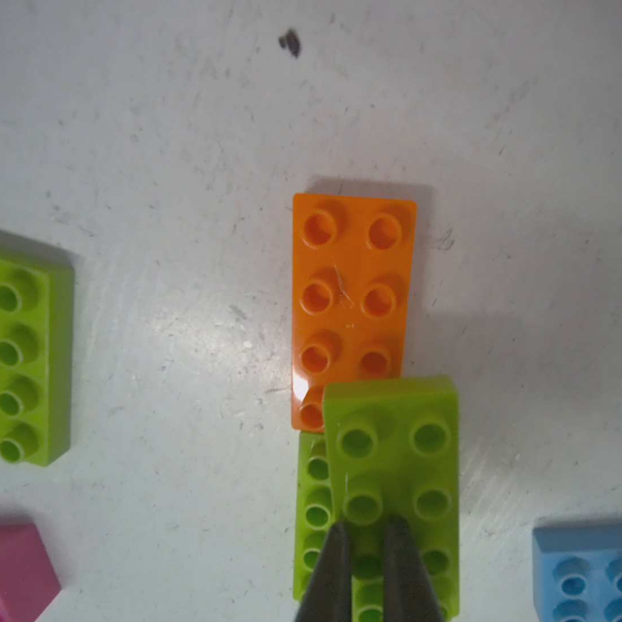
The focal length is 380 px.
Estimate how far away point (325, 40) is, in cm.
9.6
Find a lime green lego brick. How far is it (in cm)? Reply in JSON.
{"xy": [7, 332], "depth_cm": 11.6}
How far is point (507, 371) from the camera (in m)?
0.115
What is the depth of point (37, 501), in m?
0.142
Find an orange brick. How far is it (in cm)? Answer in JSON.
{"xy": [352, 235], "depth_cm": 9.9}
